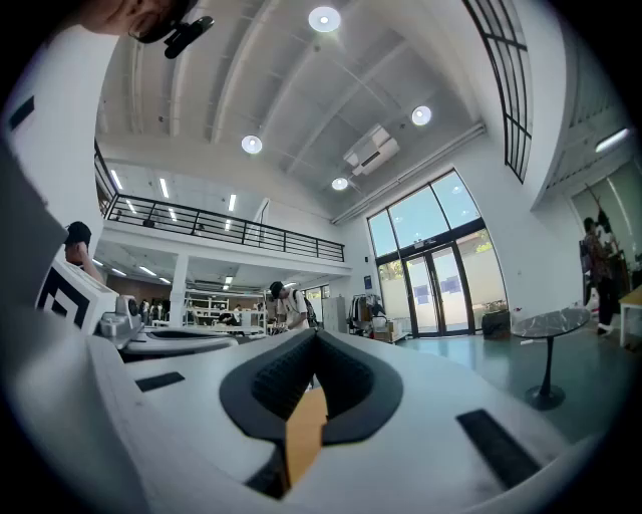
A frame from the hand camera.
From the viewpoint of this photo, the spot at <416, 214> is 12.9 feet away.
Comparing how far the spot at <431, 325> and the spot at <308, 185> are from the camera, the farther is the spot at <308, 185>.
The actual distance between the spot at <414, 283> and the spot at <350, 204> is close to 12.0 feet.
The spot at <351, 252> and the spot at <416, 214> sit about 8.5 feet from each other.
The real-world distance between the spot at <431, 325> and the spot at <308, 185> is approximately 20.1 feet.
